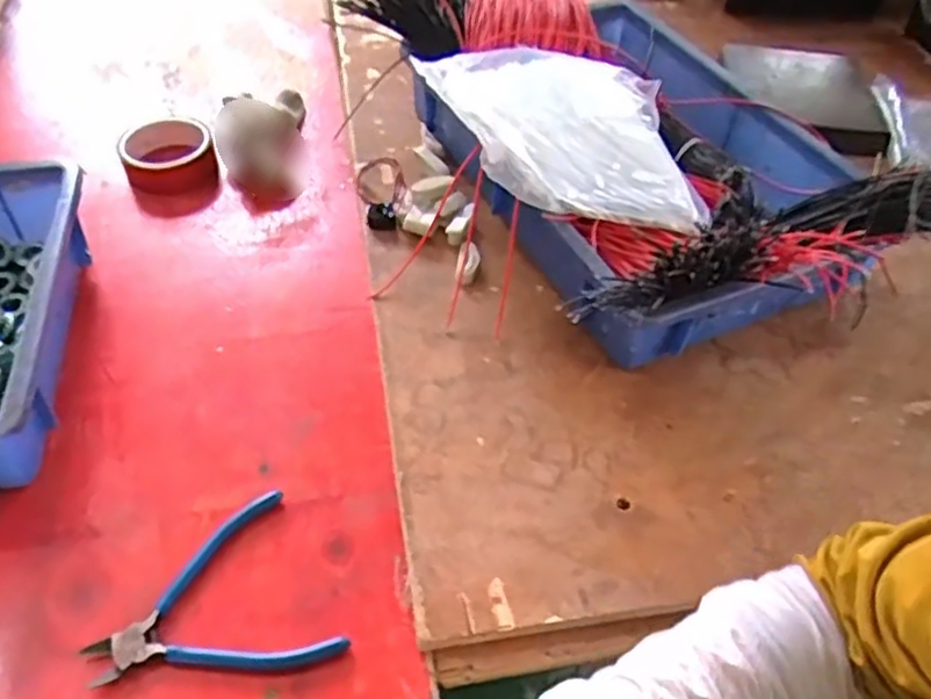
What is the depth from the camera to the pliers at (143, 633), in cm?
47.8
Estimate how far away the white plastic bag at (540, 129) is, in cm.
68.0
